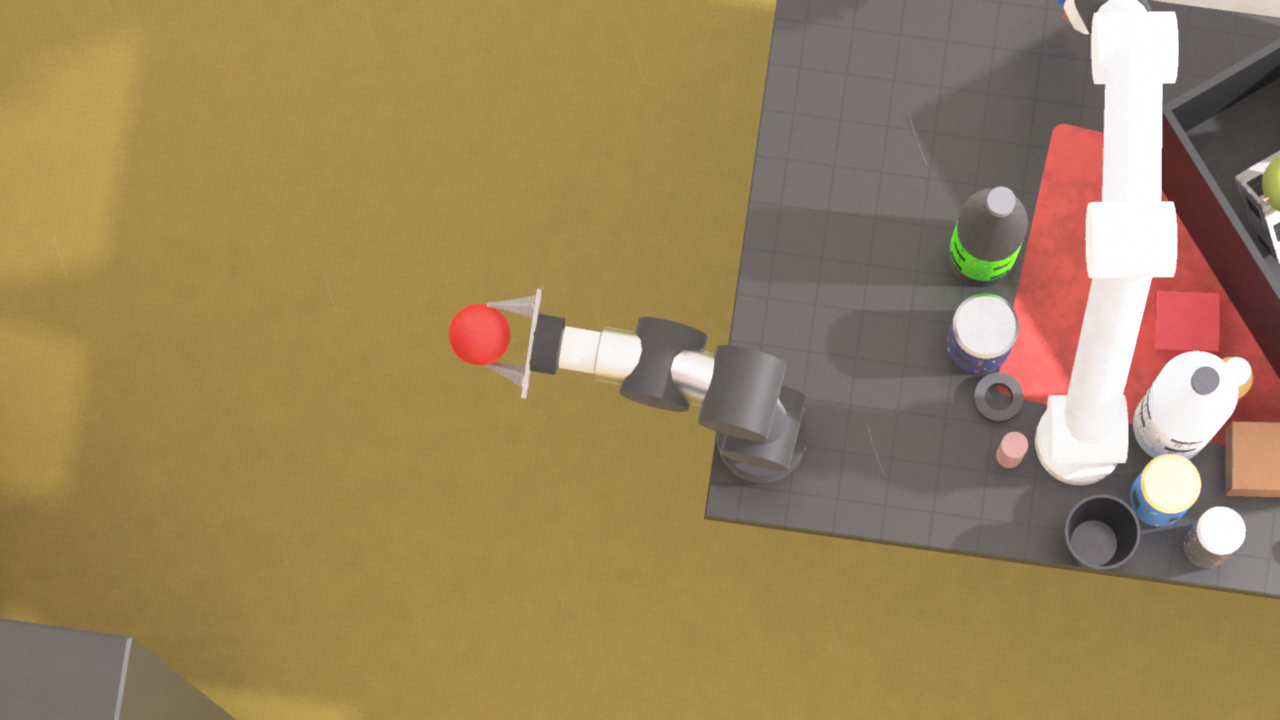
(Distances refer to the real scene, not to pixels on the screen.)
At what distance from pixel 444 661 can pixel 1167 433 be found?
1.155 meters

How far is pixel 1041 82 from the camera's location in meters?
4.771

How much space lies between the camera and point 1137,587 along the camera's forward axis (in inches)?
208.01

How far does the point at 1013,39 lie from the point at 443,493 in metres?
1.024

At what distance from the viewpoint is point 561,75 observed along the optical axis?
540.4 centimetres

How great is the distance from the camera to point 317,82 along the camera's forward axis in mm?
5406

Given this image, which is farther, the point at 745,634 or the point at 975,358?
the point at 745,634

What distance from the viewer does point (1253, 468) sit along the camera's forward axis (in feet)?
15.201

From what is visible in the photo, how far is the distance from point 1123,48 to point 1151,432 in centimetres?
48.8

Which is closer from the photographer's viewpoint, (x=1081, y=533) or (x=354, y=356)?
(x=1081, y=533)

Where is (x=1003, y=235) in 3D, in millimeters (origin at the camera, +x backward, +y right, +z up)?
(-4517, 398, 136)

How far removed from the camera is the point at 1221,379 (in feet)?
14.542

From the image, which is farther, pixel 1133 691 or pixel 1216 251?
pixel 1133 691

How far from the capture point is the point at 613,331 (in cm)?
446.2

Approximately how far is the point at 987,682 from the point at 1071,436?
77.0cm

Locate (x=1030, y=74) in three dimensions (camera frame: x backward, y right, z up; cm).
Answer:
(-477.3, 45.2, 33.0)

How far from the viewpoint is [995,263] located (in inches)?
180.81

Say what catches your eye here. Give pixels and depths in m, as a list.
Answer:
- bottle [987, 237]: 4.521 m
